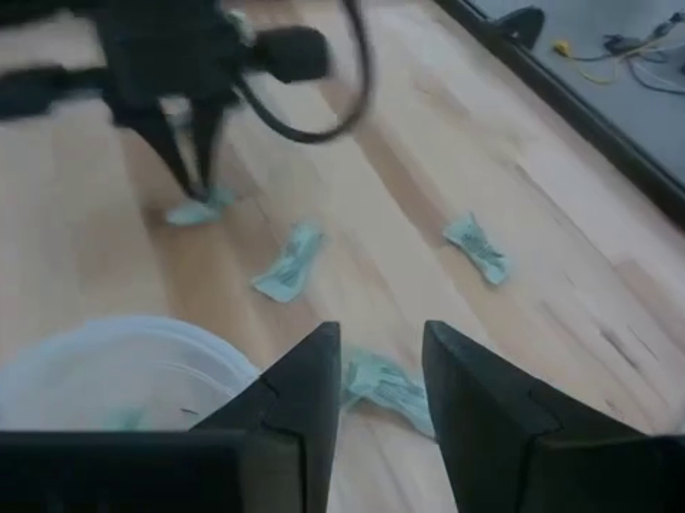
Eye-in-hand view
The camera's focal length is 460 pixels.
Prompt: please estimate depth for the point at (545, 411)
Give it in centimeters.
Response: The camera is 6.4 centimeters from the point at (545, 411).

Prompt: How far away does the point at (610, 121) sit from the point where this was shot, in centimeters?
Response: The point at (610, 121) sits about 44.5 centimeters away.

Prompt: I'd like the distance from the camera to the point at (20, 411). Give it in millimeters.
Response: It's roughly 157 millimeters from the lens.

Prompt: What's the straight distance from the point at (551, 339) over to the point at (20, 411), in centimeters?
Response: About 28.3 centimeters.

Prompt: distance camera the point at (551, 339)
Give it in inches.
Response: Roughly 11.7 inches from the viewpoint.

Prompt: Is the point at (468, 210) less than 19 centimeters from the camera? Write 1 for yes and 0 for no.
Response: 0

